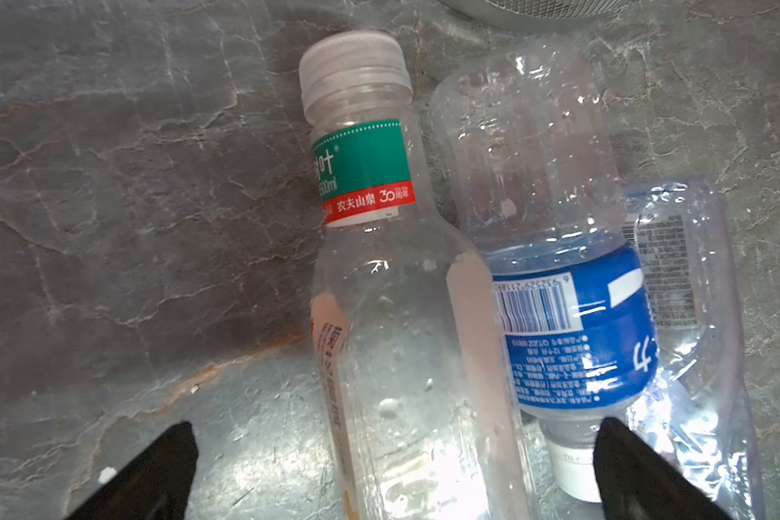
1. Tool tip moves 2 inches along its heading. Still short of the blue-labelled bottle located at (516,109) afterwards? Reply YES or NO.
YES
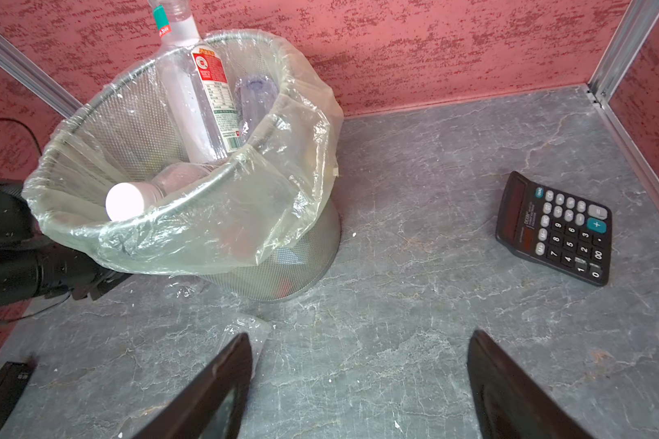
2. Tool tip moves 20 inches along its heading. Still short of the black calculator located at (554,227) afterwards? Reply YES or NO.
NO
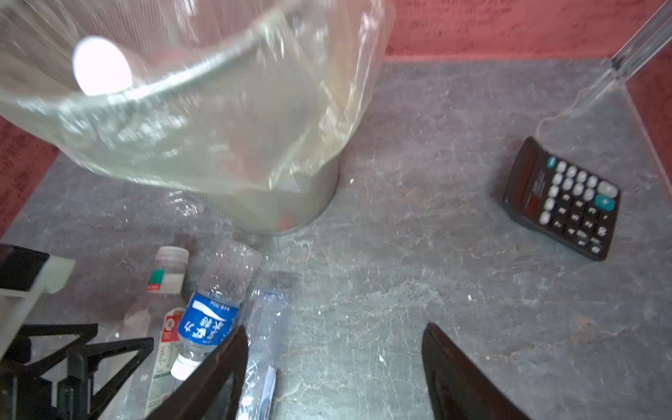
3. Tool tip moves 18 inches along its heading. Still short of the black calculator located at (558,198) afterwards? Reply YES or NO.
NO
